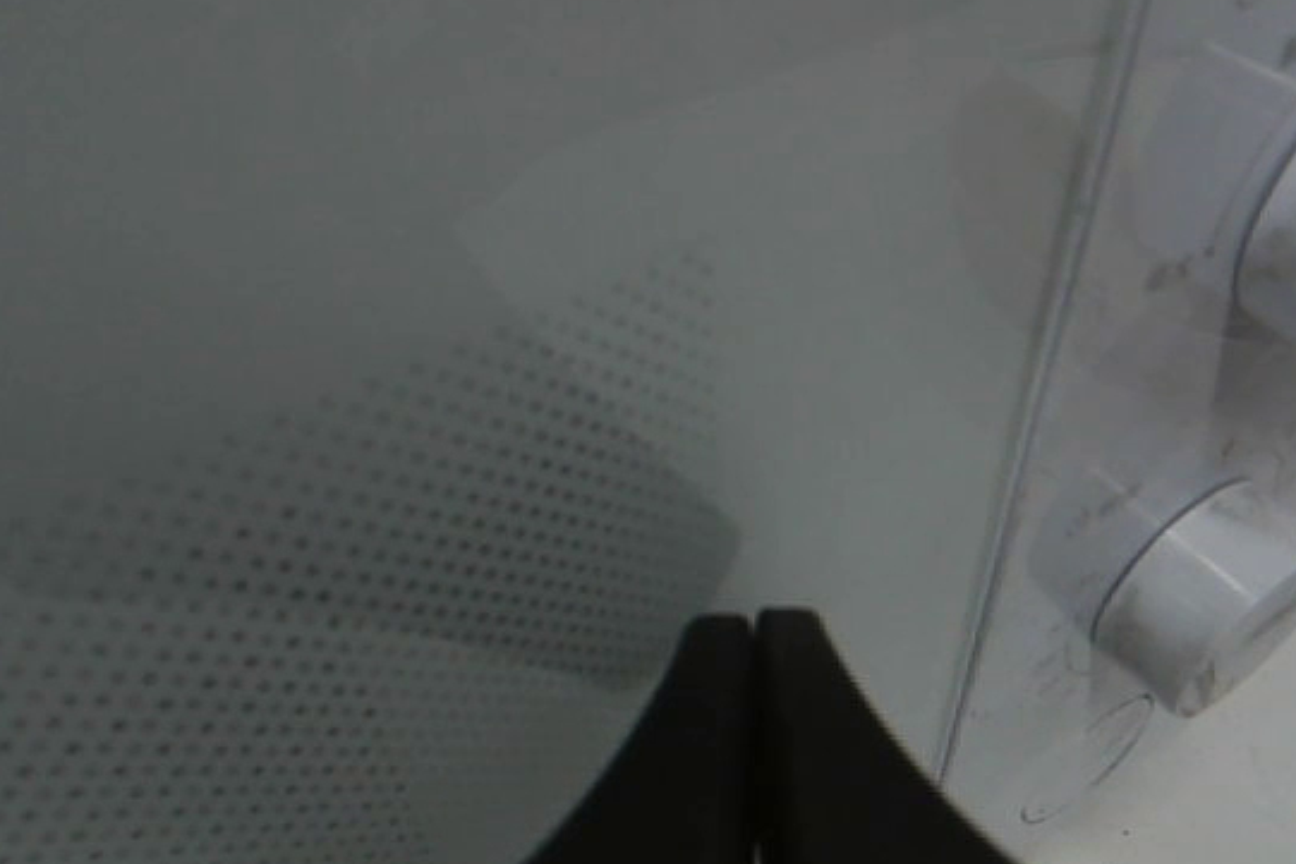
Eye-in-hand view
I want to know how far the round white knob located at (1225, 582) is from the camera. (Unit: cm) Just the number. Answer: 17.9
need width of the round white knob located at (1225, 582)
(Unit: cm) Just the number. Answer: 3.4
